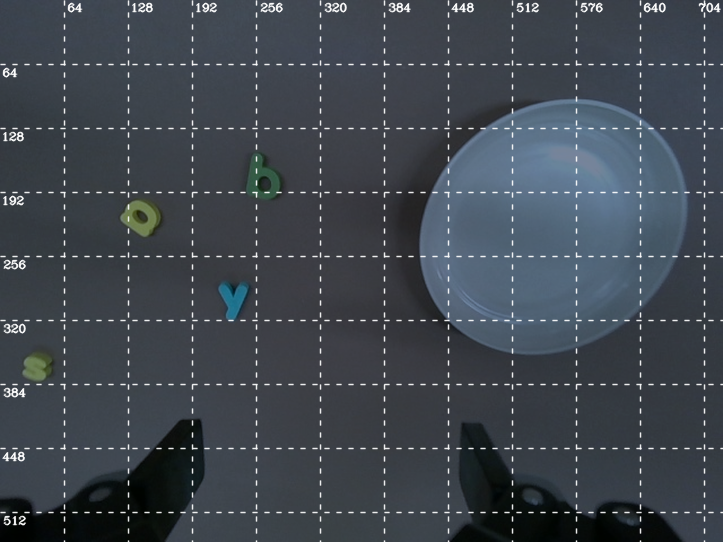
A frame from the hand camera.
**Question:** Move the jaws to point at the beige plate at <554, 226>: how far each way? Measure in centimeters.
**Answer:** To aim the arm at the beige plate at <554, 226>, jog it 16.2 centimetres right and 7.5 centimetres up.

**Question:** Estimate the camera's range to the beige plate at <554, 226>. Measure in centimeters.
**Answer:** The beige plate at <554, 226> has a depth from the camera of 34.3 centimetres.

